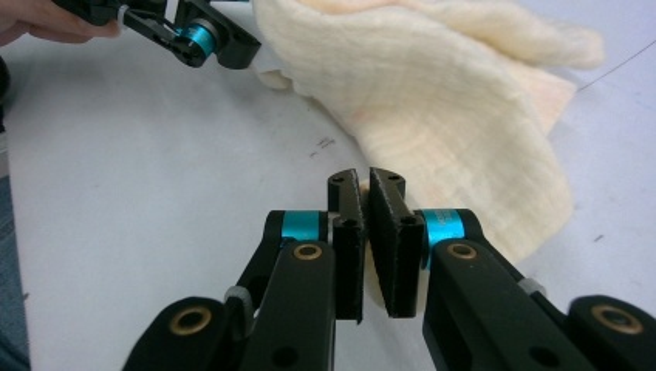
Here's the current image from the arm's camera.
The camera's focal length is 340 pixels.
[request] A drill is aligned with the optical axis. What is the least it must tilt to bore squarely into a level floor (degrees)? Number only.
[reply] 31
